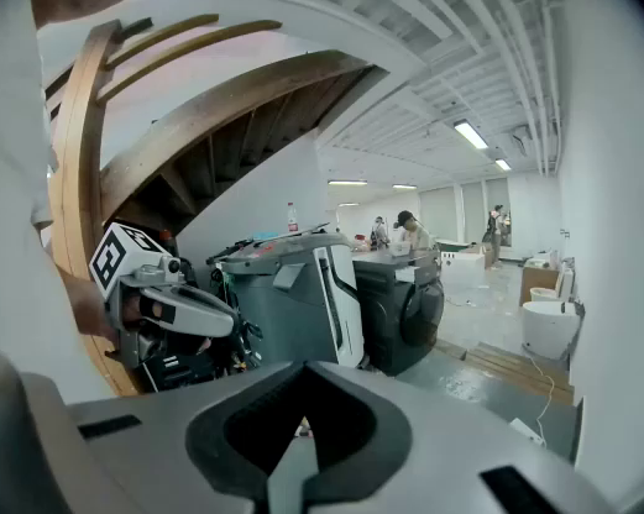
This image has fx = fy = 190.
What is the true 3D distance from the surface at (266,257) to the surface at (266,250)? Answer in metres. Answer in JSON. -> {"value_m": 0.07}
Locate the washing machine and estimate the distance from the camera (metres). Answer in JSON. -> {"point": [409, 308], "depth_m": 1.09}
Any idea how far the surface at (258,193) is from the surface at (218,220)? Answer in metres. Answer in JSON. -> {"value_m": 0.55}
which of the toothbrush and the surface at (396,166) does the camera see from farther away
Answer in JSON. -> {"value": null}
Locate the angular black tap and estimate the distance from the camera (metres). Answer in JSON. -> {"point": null, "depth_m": null}
